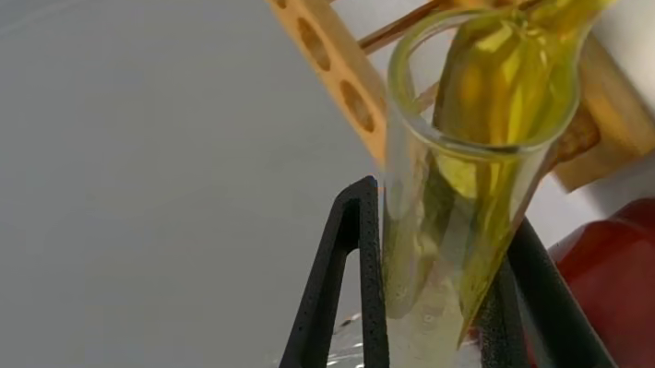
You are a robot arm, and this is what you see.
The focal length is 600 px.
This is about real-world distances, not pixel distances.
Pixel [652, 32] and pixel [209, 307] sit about 31.4cm from each other.
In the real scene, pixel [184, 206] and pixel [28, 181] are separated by 10.6cm, point to point.
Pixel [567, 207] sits 30.3cm from the camera.
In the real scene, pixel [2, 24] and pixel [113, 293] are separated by 20.5cm, point to point.
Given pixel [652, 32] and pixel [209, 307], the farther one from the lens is pixel [209, 307].
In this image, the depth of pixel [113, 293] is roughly 40.7cm.
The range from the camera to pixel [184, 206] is 41.9cm.
